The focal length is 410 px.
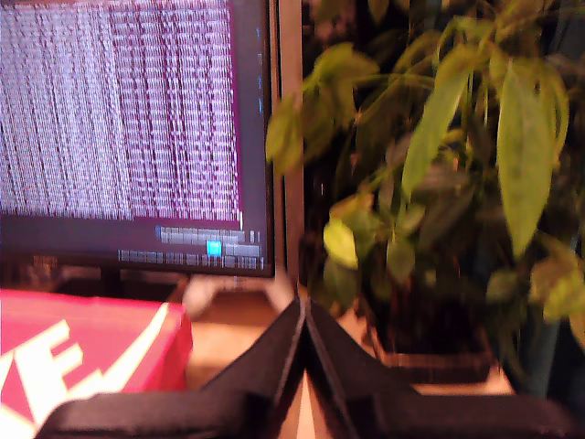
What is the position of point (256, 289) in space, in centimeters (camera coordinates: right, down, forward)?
(-6.6, 11.1, 65.9)

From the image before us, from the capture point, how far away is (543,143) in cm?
19.8

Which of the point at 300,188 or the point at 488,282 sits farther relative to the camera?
the point at 300,188

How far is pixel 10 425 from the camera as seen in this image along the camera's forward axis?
0.297 metres

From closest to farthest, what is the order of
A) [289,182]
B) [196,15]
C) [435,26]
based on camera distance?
[196,15] < [435,26] < [289,182]

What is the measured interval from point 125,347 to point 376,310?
0.937 ft

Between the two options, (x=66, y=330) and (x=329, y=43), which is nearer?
(x=66, y=330)

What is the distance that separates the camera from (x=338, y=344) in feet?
0.320

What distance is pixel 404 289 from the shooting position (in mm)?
503

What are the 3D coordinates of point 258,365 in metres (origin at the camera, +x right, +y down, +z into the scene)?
(-0.008, 0.031, 0.088)

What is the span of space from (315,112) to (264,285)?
0.268 meters

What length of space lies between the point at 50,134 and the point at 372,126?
35.9cm

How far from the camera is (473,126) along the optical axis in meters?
0.368

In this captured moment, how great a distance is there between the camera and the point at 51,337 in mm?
386

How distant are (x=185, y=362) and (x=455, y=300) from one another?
334 millimetres

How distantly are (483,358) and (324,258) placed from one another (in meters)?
0.209

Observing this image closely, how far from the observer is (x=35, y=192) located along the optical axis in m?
0.476

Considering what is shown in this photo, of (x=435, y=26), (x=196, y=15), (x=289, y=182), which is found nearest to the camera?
(x=196, y=15)

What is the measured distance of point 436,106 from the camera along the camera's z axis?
221 millimetres

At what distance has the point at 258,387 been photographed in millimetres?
79

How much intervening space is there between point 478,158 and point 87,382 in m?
0.380

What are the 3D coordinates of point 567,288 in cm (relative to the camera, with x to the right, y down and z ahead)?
(21.6, 5.5, 33.5)
